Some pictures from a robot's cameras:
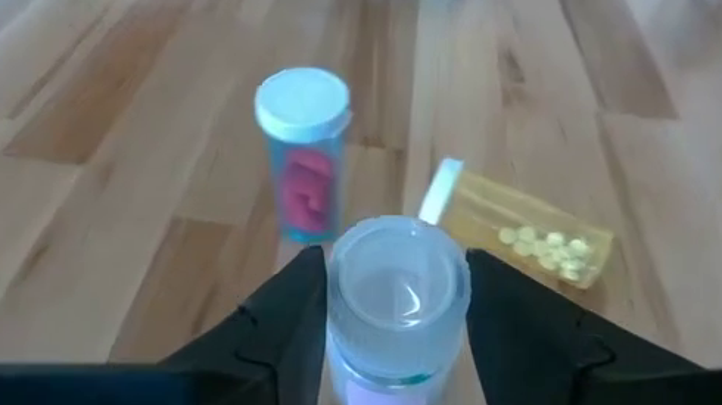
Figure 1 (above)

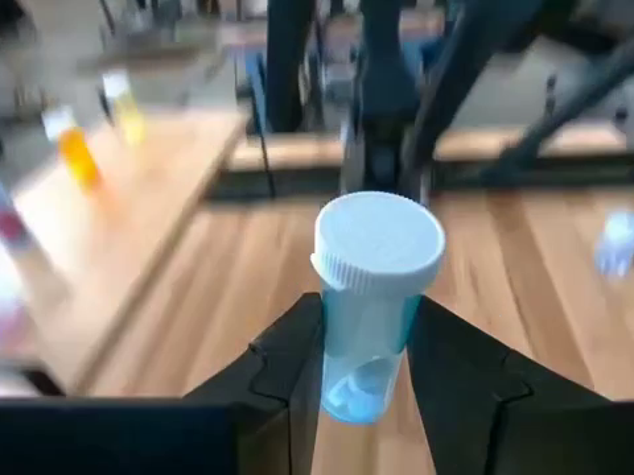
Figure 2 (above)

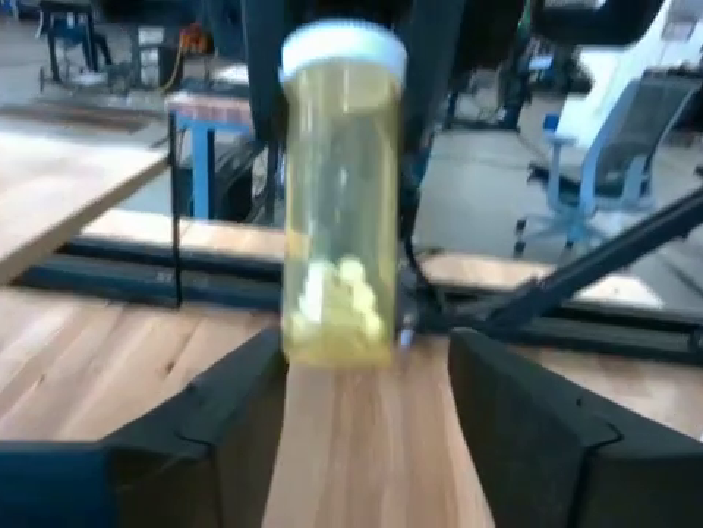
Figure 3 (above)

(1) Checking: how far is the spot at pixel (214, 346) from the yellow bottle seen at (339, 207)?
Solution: 32.7 centimetres
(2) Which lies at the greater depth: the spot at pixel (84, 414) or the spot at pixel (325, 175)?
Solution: the spot at pixel (84, 414)
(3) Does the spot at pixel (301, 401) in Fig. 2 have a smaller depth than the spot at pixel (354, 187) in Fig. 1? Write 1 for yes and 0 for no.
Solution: 1
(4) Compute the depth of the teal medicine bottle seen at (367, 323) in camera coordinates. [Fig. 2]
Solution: 9.4 centimetres
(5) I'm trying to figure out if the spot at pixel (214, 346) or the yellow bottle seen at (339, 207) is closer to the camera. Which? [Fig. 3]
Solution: the yellow bottle seen at (339, 207)
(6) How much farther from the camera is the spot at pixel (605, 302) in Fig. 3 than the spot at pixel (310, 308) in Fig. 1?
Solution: 41.1 centimetres
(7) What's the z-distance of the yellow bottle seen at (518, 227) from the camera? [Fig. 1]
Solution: 17.6 centimetres
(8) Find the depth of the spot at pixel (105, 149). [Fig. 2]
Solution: 48.2 centimetres
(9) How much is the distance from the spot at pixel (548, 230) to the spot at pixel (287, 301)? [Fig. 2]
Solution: 32.1 centimetres
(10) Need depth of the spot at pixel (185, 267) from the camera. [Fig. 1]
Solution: 16.9 centimetres
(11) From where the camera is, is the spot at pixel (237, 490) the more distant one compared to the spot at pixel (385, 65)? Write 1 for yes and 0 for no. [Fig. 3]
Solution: 0
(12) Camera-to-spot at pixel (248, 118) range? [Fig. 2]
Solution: 51.0 centimetres
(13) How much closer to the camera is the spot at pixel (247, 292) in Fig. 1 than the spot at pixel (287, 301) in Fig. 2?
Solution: 30.2 centimetres
